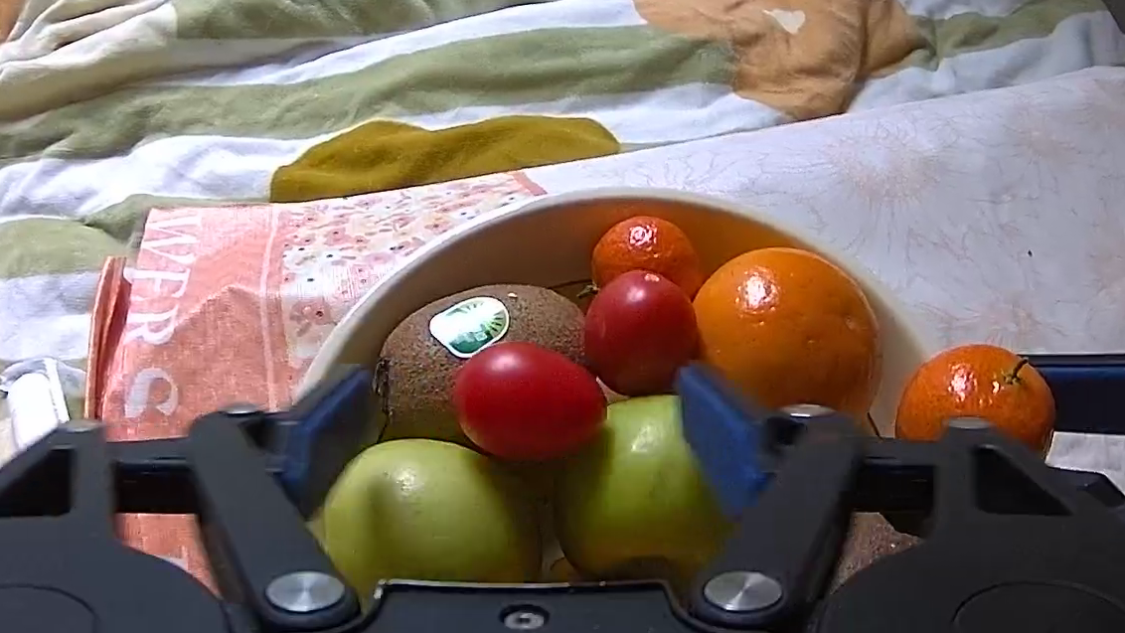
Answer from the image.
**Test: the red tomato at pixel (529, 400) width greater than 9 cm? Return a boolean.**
False

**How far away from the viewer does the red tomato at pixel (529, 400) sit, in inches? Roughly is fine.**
6 in

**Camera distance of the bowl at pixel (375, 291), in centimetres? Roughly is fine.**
22 cm

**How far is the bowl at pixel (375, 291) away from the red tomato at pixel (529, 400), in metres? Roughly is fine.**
0.07 m

